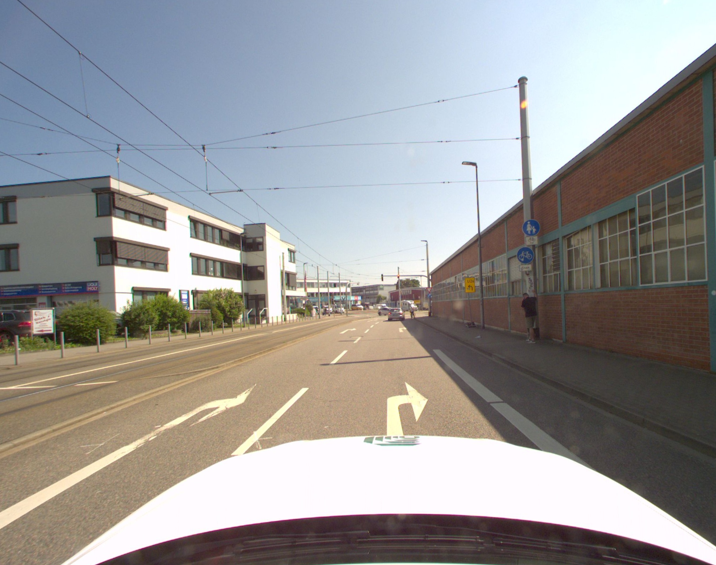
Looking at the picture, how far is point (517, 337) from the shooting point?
12.7 meters

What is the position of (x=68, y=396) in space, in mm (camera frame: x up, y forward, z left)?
(-2063, 6557, 5173)

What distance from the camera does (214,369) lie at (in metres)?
9.27

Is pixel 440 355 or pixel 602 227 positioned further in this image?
pixel 440 355

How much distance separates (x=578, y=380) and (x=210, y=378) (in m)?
7.82

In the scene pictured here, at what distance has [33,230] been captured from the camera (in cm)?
2750

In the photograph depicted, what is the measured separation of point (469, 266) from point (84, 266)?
27.3 metres

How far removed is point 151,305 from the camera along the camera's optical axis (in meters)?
21.5

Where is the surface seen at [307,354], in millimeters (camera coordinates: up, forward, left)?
(-2451, 11686, 1627)

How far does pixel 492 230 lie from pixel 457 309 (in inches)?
451

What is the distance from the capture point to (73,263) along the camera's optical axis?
2667 centimetres

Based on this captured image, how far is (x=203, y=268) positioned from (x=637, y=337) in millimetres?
39053

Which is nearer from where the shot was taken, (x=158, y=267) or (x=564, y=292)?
(x=564, y=292)

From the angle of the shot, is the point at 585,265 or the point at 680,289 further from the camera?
the point at 585,265

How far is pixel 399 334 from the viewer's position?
19.4m

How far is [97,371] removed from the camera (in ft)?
30.9

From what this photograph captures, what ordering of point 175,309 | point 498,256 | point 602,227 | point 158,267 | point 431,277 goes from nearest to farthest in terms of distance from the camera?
point 602,227, point 498,256, point 175,309, point 158,267, point 431,277

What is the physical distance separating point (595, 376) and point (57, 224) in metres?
34.0

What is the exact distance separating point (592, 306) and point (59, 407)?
1155cm

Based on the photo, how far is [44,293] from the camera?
88.1 feet

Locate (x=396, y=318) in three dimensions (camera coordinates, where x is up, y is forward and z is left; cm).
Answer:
(-409, 3853, -452)

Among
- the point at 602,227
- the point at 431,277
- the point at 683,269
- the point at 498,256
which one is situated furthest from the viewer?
the point at 431,277

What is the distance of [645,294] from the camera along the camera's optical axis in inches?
267
